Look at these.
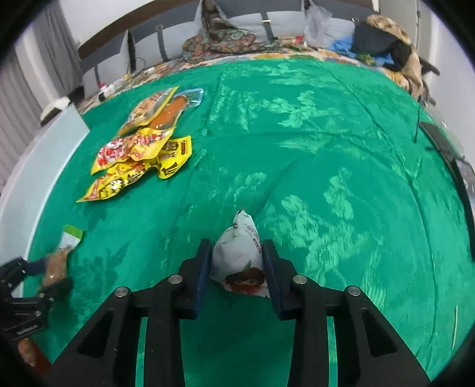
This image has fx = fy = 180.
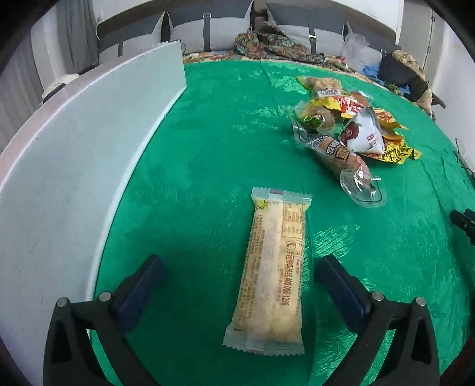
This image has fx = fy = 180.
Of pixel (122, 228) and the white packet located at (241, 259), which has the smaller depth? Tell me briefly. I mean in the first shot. That would be the white packet located at (241, 259).
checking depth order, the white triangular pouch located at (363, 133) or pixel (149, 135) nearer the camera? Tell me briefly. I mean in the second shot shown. Pretty sure it's the white triangular pouch located at (363, 133).
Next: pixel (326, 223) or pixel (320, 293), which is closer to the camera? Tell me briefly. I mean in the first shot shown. Going with pixel (320, 293).
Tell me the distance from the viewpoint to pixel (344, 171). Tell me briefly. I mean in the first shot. Approximately 160 mm.
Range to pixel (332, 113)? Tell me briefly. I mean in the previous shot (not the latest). The camera is 217 mm from pixel (332, 113).
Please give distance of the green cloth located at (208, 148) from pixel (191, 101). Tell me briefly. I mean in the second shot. Roughly 128 mm in a straight line.
